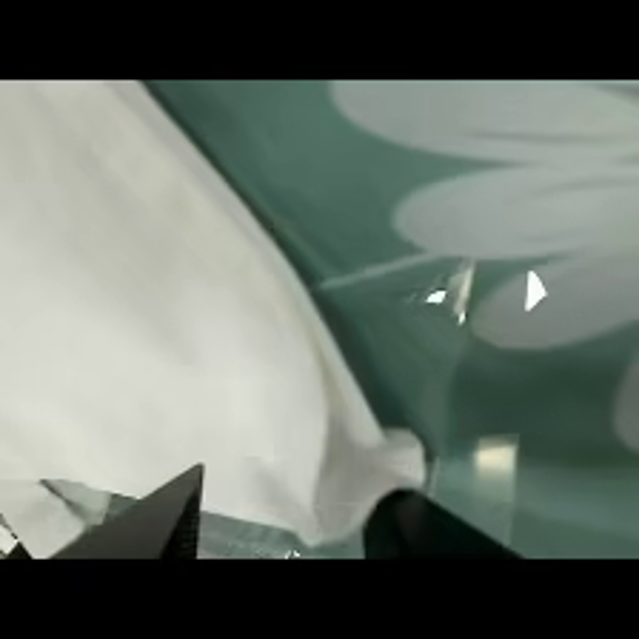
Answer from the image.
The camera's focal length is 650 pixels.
Need to know the nearer one: the spot at pixel (x=178, y=500) or the spot at pixel (x=415, y=483).
Answer: the spot at pixel (x=178, y=500)
How far apart are the spot at pixel (x=415, y=523) and the spot at pixel (x=146, y=506) in real space, point to point? A rough figure will do.
Answer: 0.06 m
please estimate depth for the spot at pixel (x=420, y=512)
A rough figure will do.
Answer: 0.16 m
distance camera the spot at pixel (x=415, y=523)
A rough figure will do.
Answer: 0.15 m
depth of the spot at pixel (x=146, y=506)
A rough figure will do.
Answer: 0.16 m
Camera-to-spot at pixel (x=483, y=534) range? A rough figure will do.
Answer: 0.14 m
